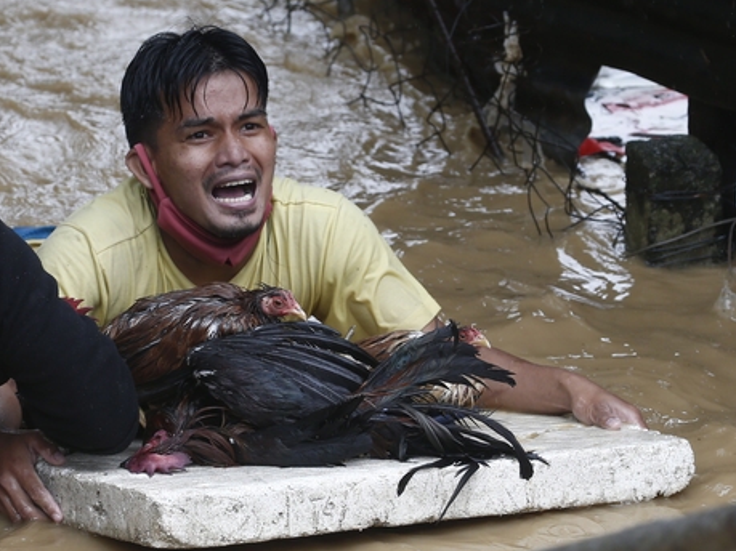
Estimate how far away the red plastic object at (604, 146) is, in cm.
674.6
